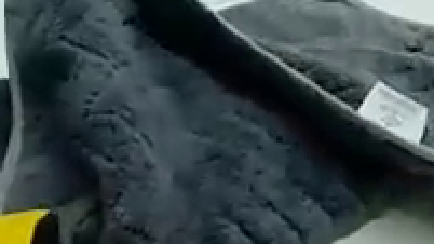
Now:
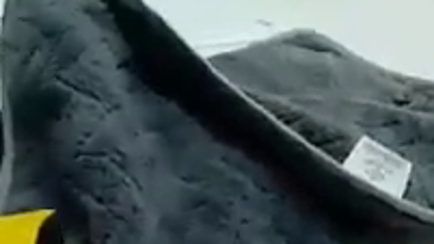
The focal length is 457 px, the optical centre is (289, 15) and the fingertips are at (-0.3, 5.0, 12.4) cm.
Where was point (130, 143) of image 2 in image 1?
[139, 99]
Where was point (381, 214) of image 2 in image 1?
[398, 160]
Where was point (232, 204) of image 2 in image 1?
[245, 156]
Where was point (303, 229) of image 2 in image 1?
[320, 179]
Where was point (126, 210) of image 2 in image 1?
[138, 168]
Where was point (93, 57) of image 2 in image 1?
[98, 15]
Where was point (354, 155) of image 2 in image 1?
[368, 102]
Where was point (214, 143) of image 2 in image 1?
[225, 95]
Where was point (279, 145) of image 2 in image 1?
[293, 94]
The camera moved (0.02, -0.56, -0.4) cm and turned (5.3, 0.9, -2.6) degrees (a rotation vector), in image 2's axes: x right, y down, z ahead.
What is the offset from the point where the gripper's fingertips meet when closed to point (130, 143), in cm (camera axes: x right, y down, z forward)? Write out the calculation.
Same point in image 1: (139, 99)
Lens distortion: too large to triangulate
Depth ≈ 17.5 cm
Right of the camera ≈ -6.6 cm
Down from the camera ≈ 5.3 cm
From the fingertips = (right, down, depth) - fingertips = (-6.6, 5.3, 17.5) - (-0.3, 5.0, 12.4) = (-6.3, 0.3, 5.1) cm
Between the fingers? no
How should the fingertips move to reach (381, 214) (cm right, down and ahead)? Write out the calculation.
Same point in image 1: (398, 160)
Lens distortion: too large to triangulate
Depth ≈ 18.9 cm
Right of the camera ≈ 4.1 cm
Down from the camera ≈ 8.9 cm
From the fingertips = (right, down, depth) - fingertips = (4.1, 8.9, 18.9) - (-0.3, 5.0, 12.4) = (4.4, 3.9, 6.5) cm
Between the fingers? no
